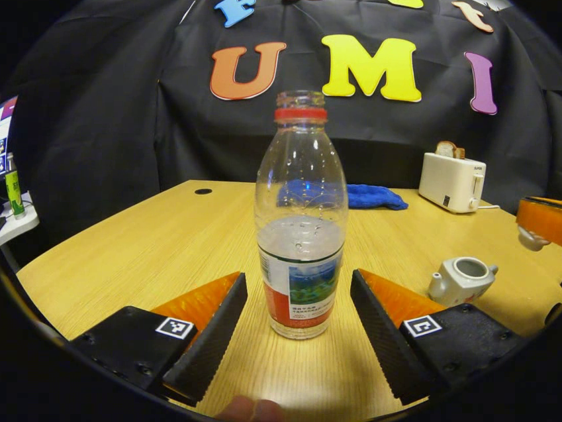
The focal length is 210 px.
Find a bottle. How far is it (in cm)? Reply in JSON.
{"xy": [301, 185], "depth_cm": 10.3}
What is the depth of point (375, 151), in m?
0.626
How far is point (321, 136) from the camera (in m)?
0.109
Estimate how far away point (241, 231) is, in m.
0.347
